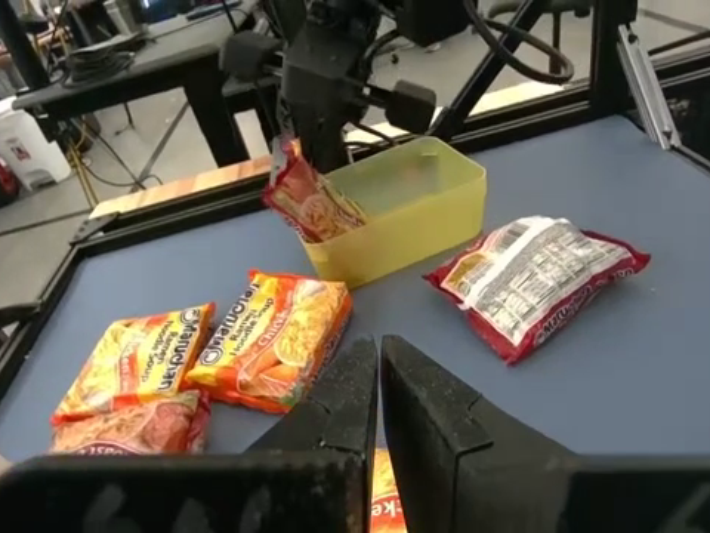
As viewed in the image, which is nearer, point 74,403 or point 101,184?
point 74,403

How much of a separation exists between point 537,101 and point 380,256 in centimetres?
36.3

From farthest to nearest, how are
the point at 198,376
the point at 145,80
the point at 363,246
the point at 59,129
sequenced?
the point at 59,129, the point at 145,80, the point at 363,246, the point at 198,376

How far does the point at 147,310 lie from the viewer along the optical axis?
515 mm

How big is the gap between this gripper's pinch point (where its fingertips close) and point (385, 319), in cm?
31.4

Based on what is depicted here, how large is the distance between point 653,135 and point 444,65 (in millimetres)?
3124

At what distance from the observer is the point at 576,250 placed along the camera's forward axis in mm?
371

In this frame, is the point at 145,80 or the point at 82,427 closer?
the point at 82,427

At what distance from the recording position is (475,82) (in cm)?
58.4

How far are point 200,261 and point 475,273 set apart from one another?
330 millimetres

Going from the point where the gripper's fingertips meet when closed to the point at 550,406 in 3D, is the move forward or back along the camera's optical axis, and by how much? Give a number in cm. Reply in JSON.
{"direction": "forward", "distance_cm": 21.3}

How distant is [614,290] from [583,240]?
0.051 metres

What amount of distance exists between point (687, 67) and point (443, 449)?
2.499ft

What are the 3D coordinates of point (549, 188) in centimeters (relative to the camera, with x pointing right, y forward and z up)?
(20.7, 52.2, 8.3)

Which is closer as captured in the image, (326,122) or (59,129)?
(326,122)

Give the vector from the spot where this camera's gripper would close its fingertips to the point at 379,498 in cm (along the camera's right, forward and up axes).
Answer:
(0.9, 18.4, -12.2)

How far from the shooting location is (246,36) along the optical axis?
40.0 cm

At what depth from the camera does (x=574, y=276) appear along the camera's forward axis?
360 millimetres

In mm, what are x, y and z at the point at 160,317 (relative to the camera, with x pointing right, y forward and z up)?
(-185, 446, -48)

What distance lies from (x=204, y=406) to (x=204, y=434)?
0.030 metres

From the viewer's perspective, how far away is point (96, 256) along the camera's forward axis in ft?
2.094

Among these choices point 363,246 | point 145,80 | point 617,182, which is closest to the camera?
point 363,246

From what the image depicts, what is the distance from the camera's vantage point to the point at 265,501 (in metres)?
0.036

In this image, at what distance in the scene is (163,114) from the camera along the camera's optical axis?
160.60 inches

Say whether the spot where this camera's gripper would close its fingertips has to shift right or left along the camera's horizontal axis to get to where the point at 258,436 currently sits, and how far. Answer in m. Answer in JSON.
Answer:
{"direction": "left", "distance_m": 0.078}

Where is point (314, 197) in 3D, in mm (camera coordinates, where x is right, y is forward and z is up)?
(-37, 428, 61)

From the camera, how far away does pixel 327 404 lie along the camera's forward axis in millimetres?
71
